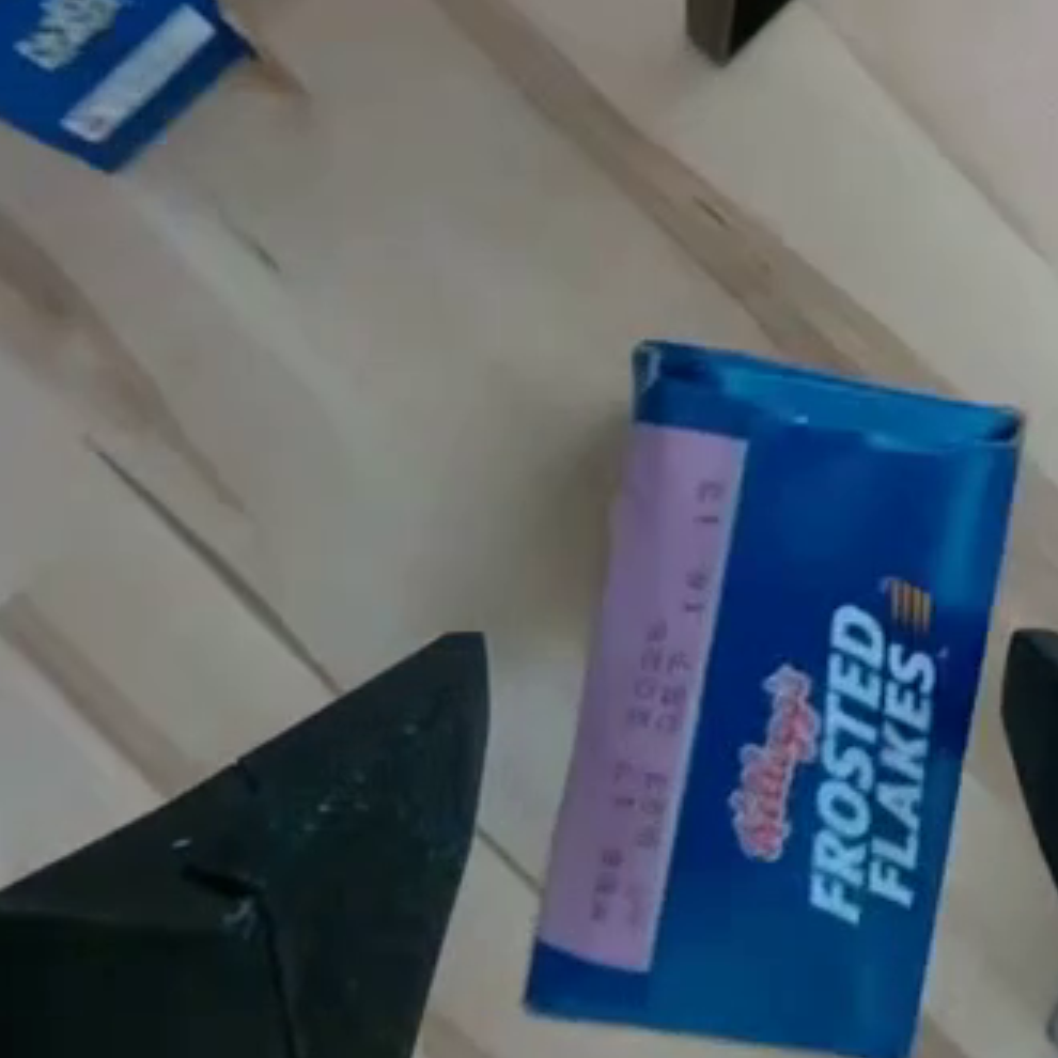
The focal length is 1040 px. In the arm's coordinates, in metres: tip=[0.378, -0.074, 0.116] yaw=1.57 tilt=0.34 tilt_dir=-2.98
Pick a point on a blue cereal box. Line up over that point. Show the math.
Blue cereal box: at (62, 30)
Going straight down, the gripper lands at: (774, 682)
Error right in the image ≈ -0.117 m
Error up in the image ≈ 0.096 m
Image right, in the arm's axes = (cos(yaw), sin(yaw)) = (cos(1.57), sin(1.57)) = (0.001, 1.000)
Image up, in the arm's axes = (-sin(yaw), cos(yaw)) = (-1.000, 0.001)
Move = error right × image right + error up × image up = -0.117 × (0.001, 1.000) + 0.096 × (-1.000, 0.001) = (-0.096, -0.117) m
Target = tip + move = (0.378, -0.074) + (-0.096, -0.117) = (0.282, -0.191) m
Distance to move = √((-0.096)² + (-0.117)²) = 0.151 m
Lined up already (within 0.02 m)? 0.151 ≥ 0.02, so no
